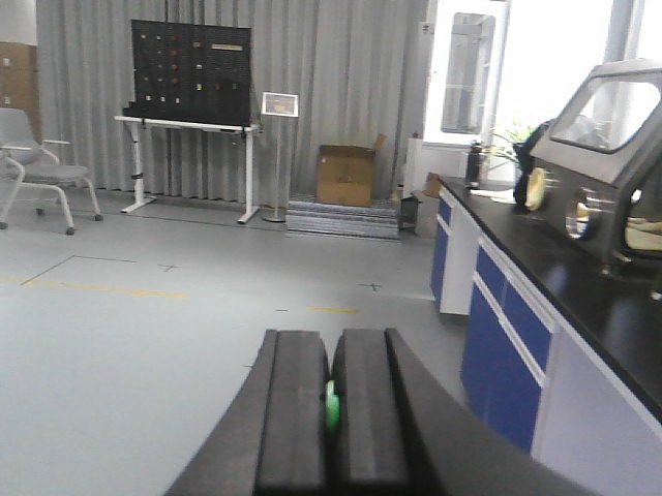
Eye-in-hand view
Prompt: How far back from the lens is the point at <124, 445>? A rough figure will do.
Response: 1.6 meters

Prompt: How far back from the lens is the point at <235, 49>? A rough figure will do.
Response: 4.1 meters

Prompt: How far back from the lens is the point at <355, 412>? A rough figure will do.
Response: 0.1 meters

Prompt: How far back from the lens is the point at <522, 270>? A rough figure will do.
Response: 1.4 meters

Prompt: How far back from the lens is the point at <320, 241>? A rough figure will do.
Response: 4.1 meters

